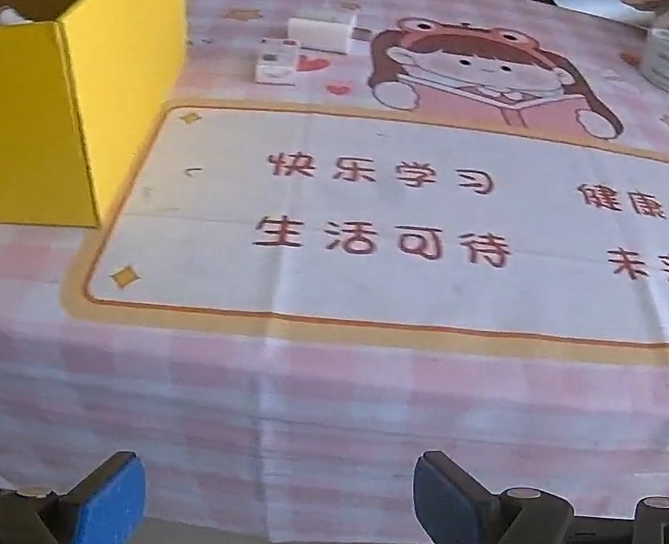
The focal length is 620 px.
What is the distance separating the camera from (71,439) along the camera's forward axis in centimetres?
31.2

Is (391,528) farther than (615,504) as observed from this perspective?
Yes

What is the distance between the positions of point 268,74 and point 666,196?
0.30 metres

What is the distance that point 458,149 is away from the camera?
1.312 ft

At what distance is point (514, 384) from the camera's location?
0.26 meters

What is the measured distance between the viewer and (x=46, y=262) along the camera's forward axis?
294mm

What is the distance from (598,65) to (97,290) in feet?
1.66

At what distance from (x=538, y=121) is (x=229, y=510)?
34.6cm

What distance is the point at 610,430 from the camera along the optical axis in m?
0.27

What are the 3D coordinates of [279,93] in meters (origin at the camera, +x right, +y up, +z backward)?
(-0.038, 0.128, -0.436)

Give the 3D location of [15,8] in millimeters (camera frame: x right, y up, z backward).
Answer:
(-246, 214, -420)

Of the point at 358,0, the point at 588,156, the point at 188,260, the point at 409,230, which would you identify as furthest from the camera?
the point at 358,0

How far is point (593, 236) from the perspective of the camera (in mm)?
347

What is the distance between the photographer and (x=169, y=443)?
30.2 centimetres

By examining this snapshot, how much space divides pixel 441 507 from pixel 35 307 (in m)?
0.23

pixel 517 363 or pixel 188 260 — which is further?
pixel 188 260

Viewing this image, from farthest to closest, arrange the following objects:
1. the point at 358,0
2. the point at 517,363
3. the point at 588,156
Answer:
the point at 358,0
the point at 588,156
the point at 517,363

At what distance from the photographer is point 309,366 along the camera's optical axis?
0.860 feet

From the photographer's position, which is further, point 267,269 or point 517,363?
point 267,269

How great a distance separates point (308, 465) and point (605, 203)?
0.24m

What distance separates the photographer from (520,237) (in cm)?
34.0

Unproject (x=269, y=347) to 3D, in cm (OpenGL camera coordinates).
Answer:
(-2.8, -3.2, -26.7)

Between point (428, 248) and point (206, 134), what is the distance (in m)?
0.16
